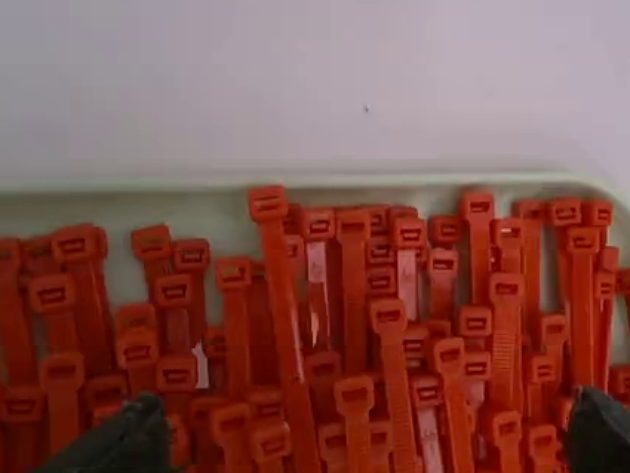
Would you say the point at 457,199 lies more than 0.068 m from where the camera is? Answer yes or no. Yes.
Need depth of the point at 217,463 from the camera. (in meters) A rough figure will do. Close to 0.14 m.
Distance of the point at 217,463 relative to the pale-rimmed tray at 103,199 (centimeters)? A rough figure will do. Straight line: 7 cm.
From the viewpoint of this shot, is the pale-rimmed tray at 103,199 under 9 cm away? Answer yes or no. No.
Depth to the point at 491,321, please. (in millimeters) That's 157 mm.
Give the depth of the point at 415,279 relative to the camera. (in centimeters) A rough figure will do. It's about 16 cm away.
